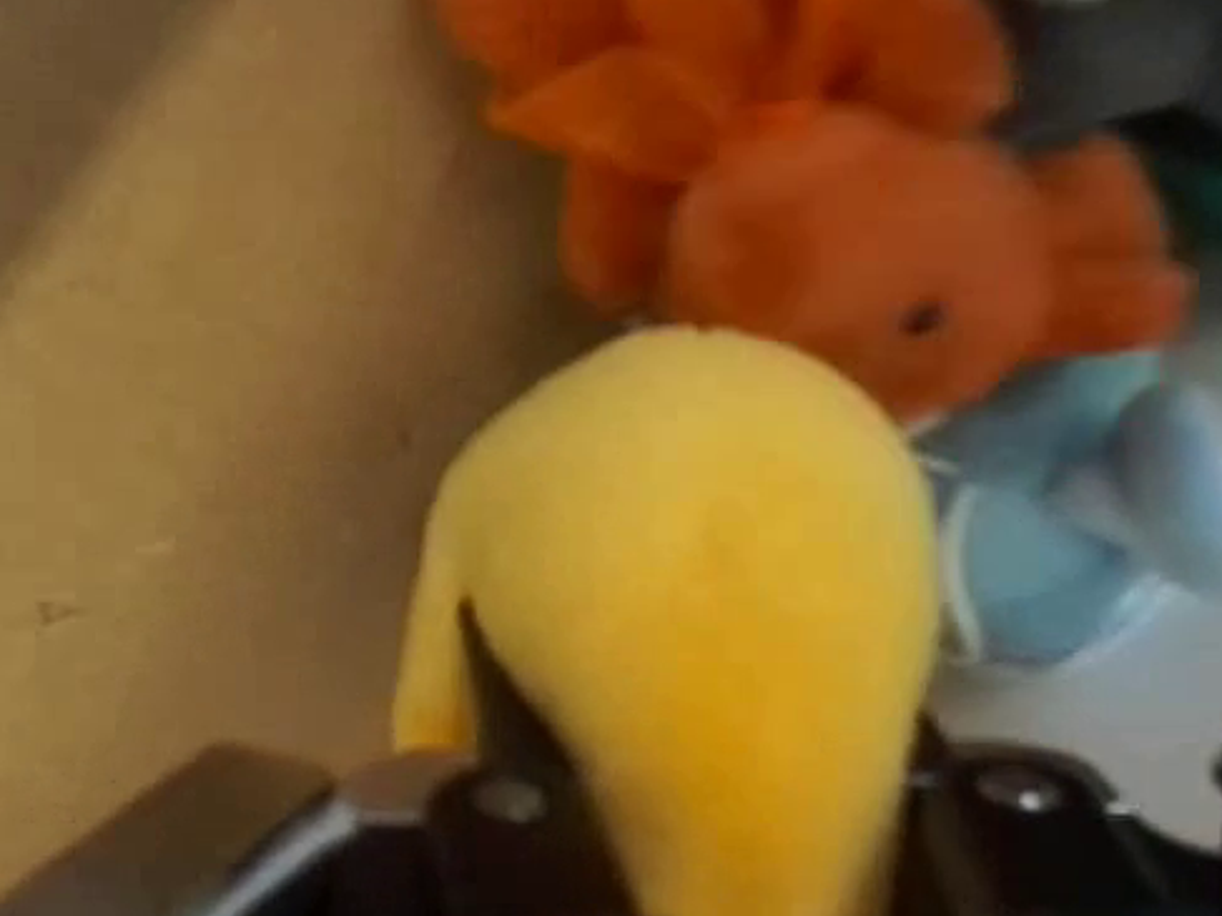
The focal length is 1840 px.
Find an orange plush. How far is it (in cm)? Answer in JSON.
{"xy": [713, 11], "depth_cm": 17.7}
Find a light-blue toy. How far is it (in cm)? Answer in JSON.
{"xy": [1092, 475], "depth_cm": 20.2}
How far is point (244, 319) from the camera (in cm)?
21.1
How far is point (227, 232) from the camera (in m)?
0.204
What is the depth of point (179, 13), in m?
0.189
